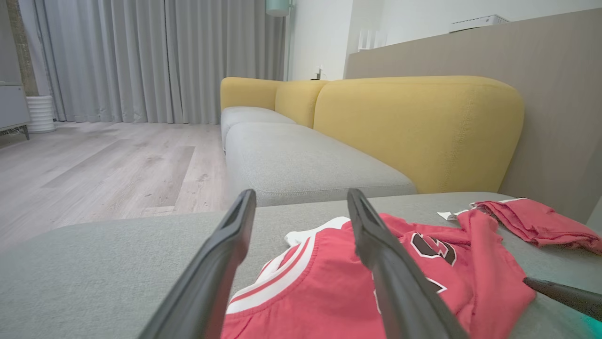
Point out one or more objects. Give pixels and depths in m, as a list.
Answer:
- yellow-backed sofa [414, 127]: 0.808 m
- wooden floor [94, 165]: 1.516 m

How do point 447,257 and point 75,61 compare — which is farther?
point 75,61

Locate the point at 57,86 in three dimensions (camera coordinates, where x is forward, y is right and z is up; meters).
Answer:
(2.657, -2.999, 1.144)

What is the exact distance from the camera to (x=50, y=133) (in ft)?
7.344

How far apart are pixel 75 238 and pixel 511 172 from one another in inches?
45.87

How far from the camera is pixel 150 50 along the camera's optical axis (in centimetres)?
287.6

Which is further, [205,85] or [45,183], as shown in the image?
[205,85]

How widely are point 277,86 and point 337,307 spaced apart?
2759 mm

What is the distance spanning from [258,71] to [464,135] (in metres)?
3.314

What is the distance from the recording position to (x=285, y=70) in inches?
135.04

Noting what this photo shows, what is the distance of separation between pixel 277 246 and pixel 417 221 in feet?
0.819

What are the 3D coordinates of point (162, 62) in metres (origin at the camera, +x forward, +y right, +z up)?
(2.966, -1.831, 1.537)

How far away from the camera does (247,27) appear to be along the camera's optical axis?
10.377 ft

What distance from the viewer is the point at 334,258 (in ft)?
0.708

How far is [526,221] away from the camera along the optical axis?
36.6cm

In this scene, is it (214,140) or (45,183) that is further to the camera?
(214,140)

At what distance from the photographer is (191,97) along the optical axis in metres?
3.228

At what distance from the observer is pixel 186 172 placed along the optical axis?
155.1 centimetres
